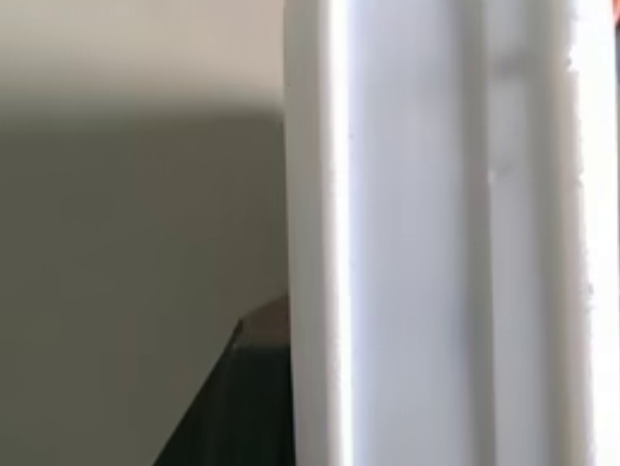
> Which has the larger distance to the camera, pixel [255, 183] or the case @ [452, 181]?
Pixel [255, 183].
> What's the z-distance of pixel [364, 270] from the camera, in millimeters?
82 mm.
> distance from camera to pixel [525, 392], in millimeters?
81 mm.
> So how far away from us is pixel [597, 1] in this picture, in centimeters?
8.4 cm.
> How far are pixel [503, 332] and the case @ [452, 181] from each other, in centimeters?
1.4 cm.
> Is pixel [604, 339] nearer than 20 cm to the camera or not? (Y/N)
Y.
